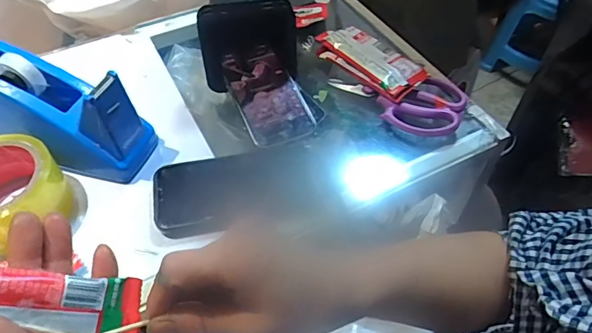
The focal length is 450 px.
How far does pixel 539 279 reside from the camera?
0.275 m

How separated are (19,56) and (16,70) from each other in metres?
0.014

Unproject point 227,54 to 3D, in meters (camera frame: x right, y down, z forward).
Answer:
(-0.083, -0.135, 0.540)

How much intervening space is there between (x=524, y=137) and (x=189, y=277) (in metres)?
0.917

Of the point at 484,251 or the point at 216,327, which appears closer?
the point at 216,327

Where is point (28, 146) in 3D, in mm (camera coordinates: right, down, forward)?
(-256, -19, 429)

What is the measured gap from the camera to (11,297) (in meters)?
0.204

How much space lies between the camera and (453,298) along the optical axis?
0.333m

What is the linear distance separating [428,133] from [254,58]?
220 mm

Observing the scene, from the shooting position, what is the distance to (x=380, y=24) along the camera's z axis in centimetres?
63.5

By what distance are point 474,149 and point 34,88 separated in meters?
0.456

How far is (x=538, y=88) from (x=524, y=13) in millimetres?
803

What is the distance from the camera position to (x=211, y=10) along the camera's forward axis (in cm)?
48.0

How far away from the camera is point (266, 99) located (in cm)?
51.4

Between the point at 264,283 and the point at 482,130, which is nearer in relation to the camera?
the point at 264,283

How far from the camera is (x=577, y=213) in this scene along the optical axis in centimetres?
36.6

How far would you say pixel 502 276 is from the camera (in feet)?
1.158

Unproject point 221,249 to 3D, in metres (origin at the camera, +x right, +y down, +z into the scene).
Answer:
(-0.038, 0.042, 0.233)

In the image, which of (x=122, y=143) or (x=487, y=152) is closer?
(x=122, y=143)

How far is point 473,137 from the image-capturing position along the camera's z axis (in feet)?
1.653

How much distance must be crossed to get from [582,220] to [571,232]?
0.065ft

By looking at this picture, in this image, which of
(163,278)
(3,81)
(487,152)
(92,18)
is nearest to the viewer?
(163,278)

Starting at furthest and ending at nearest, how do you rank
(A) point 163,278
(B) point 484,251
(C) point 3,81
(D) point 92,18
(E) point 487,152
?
(D) point 92,18
(E) point 487,152
(C) point 3,81
(B) point 484,251
(A) point 163,278
